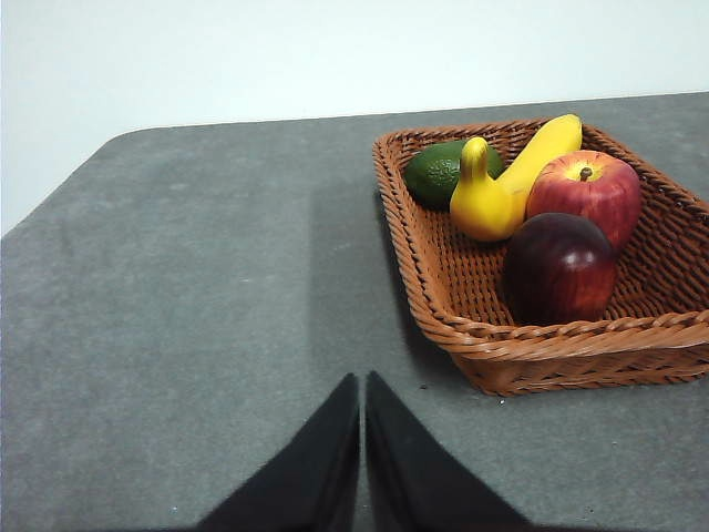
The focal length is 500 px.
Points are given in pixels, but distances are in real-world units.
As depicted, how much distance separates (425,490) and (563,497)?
18.1 centimetres

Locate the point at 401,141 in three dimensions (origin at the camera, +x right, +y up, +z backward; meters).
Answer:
(0.034, 0.111, -0.445)

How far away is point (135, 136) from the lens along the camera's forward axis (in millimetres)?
672

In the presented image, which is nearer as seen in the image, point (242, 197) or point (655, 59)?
point (242, 197)

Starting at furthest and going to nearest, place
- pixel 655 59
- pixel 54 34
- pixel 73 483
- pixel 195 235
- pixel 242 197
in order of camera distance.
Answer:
1. pixel 655 59
2. pixel 54 34
3. pixel 242 197
4. pixel 195 235
5. pixel 73 483

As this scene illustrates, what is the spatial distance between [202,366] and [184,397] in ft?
0.08

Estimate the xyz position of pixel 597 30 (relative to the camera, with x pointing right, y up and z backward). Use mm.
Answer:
(308, 311, -664)

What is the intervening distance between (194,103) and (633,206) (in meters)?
0.56

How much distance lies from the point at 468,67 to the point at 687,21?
0.972 feet

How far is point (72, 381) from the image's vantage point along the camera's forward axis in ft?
0.96

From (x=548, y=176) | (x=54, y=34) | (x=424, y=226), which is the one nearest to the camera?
(x=548, y=176)

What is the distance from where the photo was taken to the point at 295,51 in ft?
2.13

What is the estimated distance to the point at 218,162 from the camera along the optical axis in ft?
1.89

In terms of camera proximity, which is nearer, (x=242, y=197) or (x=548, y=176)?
(x=548, y=176)

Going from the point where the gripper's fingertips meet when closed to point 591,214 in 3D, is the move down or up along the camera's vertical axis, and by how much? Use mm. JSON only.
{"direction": "up", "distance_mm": 62}

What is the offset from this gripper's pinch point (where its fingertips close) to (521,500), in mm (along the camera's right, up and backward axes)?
(68, -72, -98)

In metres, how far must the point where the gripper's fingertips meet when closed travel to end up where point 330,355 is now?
0.18

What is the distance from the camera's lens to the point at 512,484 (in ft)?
0.74

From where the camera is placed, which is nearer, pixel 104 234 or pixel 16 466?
pixel 16 466

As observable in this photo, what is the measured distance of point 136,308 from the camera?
1.139 ft

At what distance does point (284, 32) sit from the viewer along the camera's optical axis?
63.6cm

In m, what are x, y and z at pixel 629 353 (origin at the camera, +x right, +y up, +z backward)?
(0.125, -0.040, -0.236)

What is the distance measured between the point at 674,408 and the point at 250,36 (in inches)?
23.68

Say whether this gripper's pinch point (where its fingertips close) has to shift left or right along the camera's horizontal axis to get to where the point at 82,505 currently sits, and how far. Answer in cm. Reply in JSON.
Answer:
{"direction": "left", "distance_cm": 12.7}

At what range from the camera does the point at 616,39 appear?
2.207 ft

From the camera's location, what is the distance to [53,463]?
245 mm

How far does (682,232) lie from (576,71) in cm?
46.3
